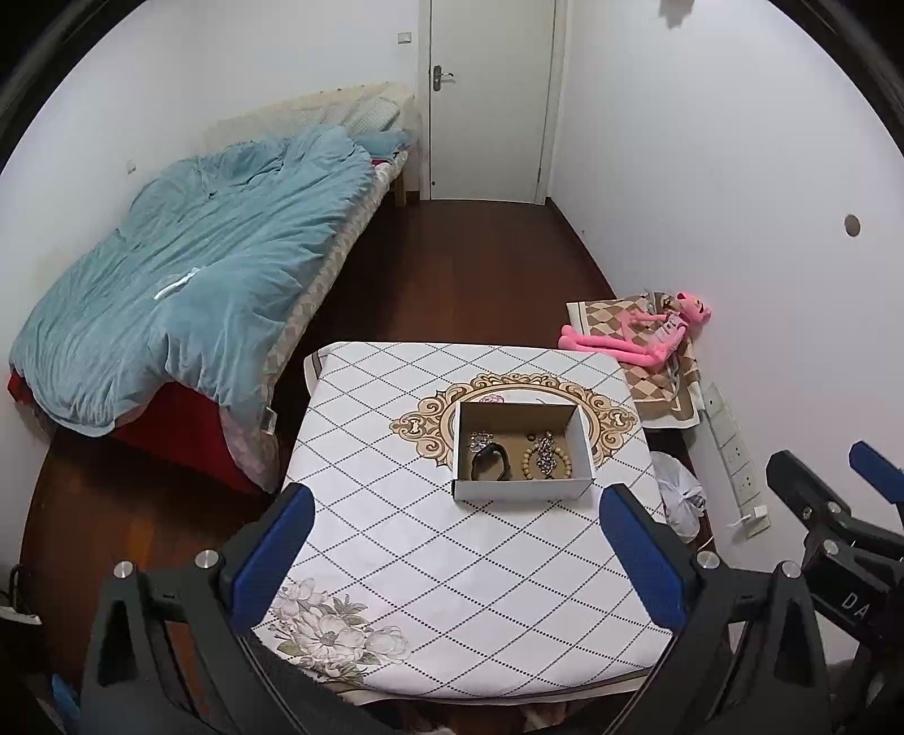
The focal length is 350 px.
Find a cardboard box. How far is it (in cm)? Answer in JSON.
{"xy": [509, 422], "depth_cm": 51.3}
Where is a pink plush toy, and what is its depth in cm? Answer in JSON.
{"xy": [692, 315], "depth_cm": 81.6}
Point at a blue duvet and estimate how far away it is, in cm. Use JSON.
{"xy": [246, 217], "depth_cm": 85.6}
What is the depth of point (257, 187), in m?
1.179
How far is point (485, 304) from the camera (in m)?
1.494
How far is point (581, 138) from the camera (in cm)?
154.8
